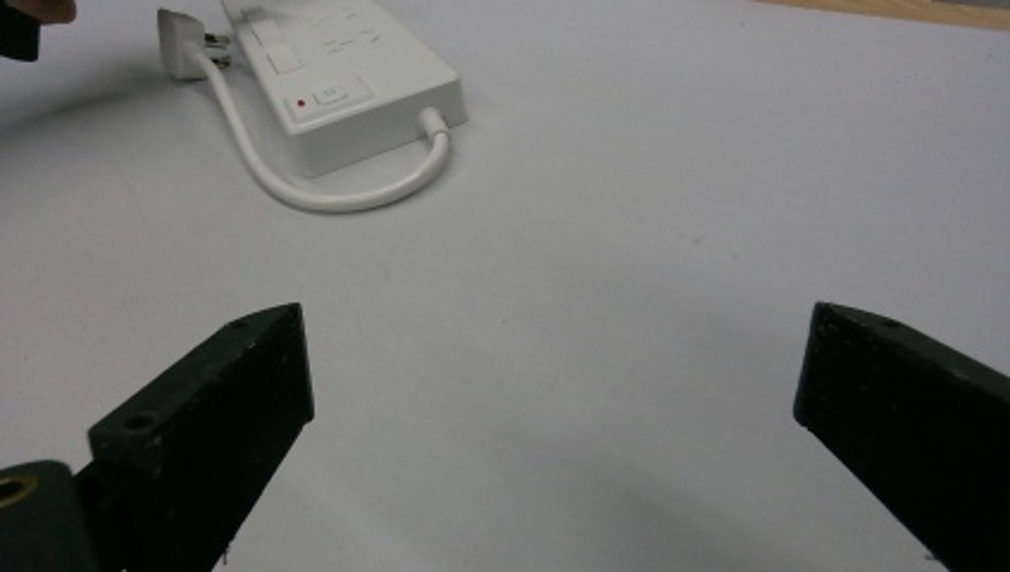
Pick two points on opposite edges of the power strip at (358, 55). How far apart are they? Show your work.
True span ≈ 8.2 cm
Endpoints: (265, 90), (410, 36)
Span in pixels = √((410 − 265)² + (90 − 36)²) = 155 px
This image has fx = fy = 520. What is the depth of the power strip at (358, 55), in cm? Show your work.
Distance = focal length × true span / span in pixels = 520 × 8.2 / 155 = 27.5 cm
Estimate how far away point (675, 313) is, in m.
0.17
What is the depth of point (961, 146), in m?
0.22
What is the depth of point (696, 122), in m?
0.25
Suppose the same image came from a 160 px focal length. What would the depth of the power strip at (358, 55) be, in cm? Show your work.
Distance = focal length × true span / span in pixels = 160 × 8.2 / 155 = 8.5 cm
